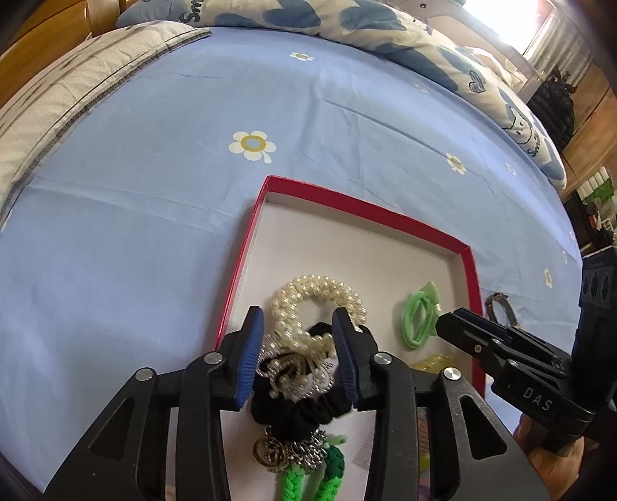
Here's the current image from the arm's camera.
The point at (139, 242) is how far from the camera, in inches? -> about 5.9 inches
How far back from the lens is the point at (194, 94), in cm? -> about 23.6 centimetres
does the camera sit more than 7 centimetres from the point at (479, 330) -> yes
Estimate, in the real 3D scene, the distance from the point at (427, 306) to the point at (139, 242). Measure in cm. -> about 22.7 centimetres
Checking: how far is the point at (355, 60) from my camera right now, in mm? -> about 407 millimetres
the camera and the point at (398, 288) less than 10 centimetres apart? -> no
